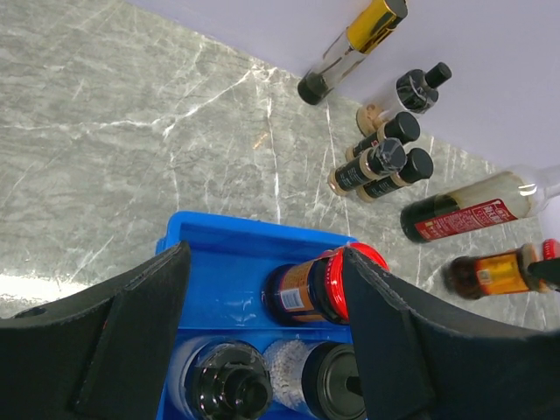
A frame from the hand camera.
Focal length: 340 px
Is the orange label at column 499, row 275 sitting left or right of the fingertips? right
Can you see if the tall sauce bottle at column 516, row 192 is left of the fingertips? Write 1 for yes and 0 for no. 0
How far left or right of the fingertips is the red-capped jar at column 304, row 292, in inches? right 1
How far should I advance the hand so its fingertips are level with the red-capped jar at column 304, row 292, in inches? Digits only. 2
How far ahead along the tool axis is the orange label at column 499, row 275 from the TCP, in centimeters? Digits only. 15
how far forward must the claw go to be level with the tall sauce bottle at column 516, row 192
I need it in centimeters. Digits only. 18
